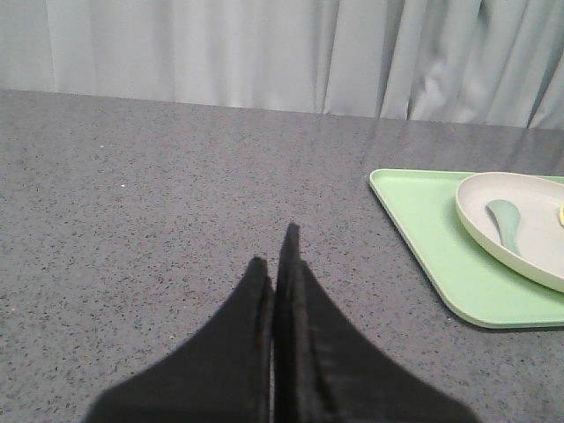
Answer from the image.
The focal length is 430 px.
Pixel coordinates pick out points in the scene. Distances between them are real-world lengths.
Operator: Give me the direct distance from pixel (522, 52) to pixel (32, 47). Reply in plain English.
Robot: A string stretched from pixel (522, 52) to pixel (32, 47) would measure 81.6 cm.
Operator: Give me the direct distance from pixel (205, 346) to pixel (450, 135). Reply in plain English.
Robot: A string stretched from pixel (205, 346) to pixel (450, 135) would measure 77.0 cm.
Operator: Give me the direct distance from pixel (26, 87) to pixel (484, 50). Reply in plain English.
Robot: A string stretched from pixel (26, 87) to pixel (484, 50) would measure 77.0 cm.
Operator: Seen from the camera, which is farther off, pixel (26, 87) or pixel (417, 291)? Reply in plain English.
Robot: Looking at pixel (26, 87) and pixel (417, 291), the one further back is pixel (26, 87).
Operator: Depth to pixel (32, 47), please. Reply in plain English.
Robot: The depth of pixel (32, 47) is 66.2 cm.
